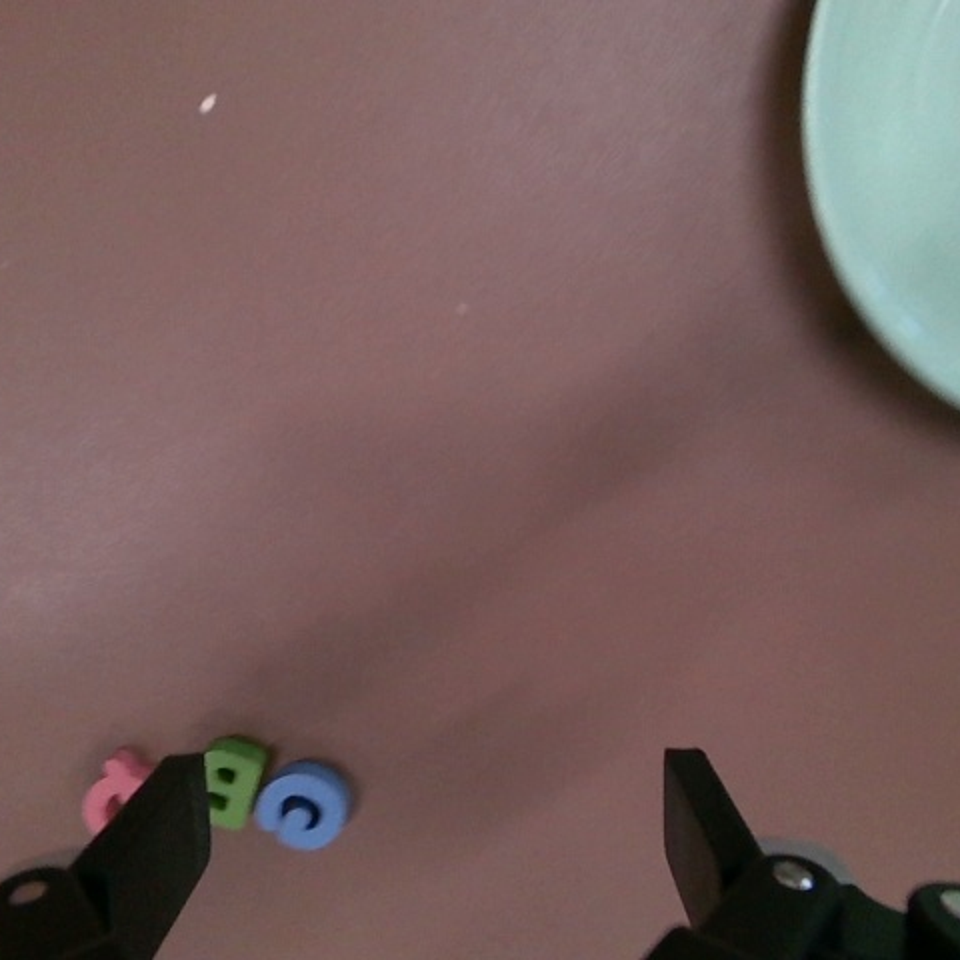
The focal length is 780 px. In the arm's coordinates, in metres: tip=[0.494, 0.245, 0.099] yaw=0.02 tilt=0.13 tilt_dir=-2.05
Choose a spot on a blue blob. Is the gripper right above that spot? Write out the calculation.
Blue blob: pixel (307, 801)
Spot straight below the gripper: (470, 589)
Gap right in the picture ≈ -0.061 m
Gap up in the picture ≈ -0.081 m
Picture right, in the arm's axes = (cos(yaw), sin(yaw)) = (cos(0.02), sin(0.02)) = (1.000, 0.020)
Picture up, in the arm's axes = (-sin(yaw), cos(yaw)) = (-0.020, 1.000)
Move = gap right × picture right + gap up × picture up = -0.061 × (1.000, 0.020) + (-0.081) × (-0.020, 1.000) = (-0.059, -0.082) m
Target = tip + move = (0.494, 0.245) + (-0.059, -0.082) = (0.435, 0.163) m
Distance to move = √((-0.059)² + (-0.082)²) = 0.101 m
Lined up (within 0.02 m)? 0.101 ≥ 0.02, so no
